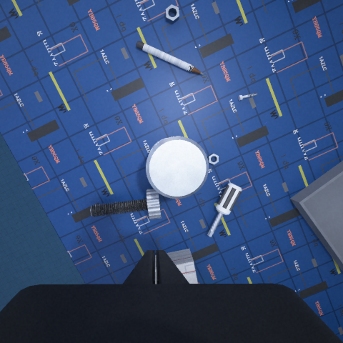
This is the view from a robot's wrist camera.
Report the depth value at the can near 176,167. Tell me briefly. Answer: The camera is 249 millimetres from the can near 176,167.
Say how far the bolt near 131,206 is from the can near 176,167. Tell me briefly. Answer: I get 122 millimetres.
is the nut near 216,160 further away than 300 millimetres from cam
True or false? Answer: True
